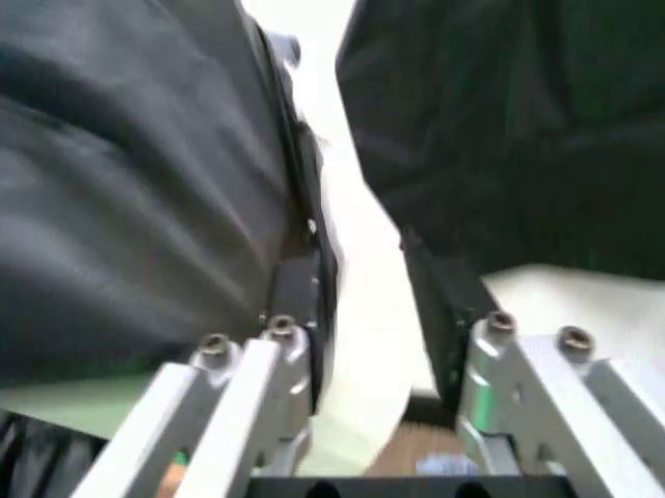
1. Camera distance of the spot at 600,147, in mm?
291 millimeters
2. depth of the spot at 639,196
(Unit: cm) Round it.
29 centimeters
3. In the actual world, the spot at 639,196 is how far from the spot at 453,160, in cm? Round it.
16 centimeters
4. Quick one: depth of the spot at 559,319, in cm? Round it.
39 centimeters
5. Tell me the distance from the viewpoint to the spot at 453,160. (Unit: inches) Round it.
14 inches
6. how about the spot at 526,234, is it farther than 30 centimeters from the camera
yes
